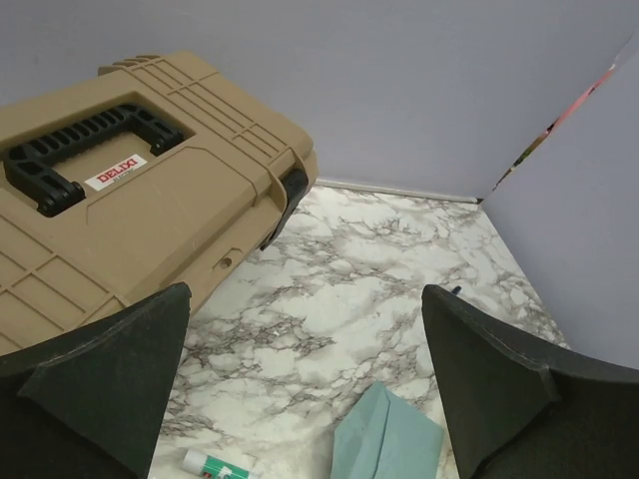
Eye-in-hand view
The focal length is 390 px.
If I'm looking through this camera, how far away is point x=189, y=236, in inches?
About 12.7 inches.
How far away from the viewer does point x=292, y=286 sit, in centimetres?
About 60.8 centimetres.
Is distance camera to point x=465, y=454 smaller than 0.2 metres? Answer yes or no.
Yes.
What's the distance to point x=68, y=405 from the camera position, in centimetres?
About 7.9 centimetres.
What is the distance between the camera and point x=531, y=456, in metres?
About 0.073 metres.
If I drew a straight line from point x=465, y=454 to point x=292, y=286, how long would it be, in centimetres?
About 50.9 centimetres.
